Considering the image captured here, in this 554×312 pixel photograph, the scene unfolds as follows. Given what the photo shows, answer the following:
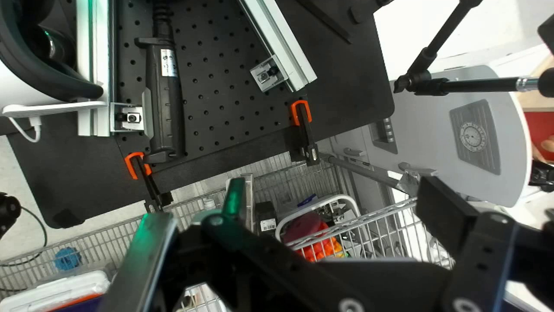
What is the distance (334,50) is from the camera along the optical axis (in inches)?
20.71

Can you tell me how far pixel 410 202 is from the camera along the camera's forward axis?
801mm

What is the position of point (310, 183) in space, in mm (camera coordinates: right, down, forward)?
(131, 110, 1288)

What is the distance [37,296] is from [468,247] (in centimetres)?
120.4

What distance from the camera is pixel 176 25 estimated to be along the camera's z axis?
0.466 m

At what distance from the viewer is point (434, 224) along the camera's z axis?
145 mm

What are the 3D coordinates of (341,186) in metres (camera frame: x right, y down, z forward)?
(0.260, 0.121, 1.302)

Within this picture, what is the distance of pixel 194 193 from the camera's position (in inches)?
48.02

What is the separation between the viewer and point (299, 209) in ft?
3.752

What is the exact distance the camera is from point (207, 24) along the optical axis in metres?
0.474

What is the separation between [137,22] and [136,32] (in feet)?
0.053

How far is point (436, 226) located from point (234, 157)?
1.322 ft

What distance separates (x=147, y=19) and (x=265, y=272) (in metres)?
0.477

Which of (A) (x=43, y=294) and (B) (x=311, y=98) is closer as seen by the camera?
(B) (x=311, y=98)

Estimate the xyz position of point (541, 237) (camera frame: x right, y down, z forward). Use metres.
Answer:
(0.092, 0.028, 0.112)

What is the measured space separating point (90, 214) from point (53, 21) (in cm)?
28.0

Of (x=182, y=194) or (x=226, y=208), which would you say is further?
(x=182, y=194)

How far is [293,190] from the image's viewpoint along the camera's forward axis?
50.29 inches

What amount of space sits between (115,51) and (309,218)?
810 millimetres

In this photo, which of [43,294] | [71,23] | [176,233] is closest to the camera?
[176,233]

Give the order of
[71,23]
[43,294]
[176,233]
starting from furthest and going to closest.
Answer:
[43,294] → [71,23] → [176,233]

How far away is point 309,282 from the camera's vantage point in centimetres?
7.3

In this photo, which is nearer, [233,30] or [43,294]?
[233,30]
